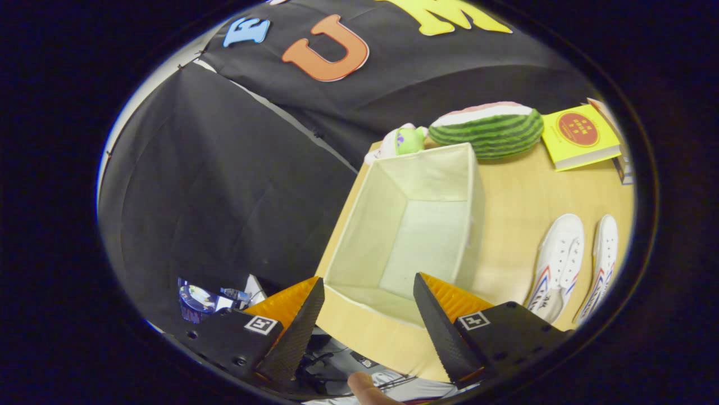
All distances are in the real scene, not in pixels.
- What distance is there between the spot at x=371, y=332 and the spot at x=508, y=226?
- Approximately 388 millimetres.
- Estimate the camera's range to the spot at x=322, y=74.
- Looks like 509 millimetres.
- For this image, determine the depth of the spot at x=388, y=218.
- Roughly 387 millimetres.
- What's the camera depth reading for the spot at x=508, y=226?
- The spot at x=508, y=226 sits about 275 millimetres away.
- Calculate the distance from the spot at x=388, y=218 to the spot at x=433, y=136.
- I get 266 millimetres.
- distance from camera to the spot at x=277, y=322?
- Its depth is about 67 millimetres.
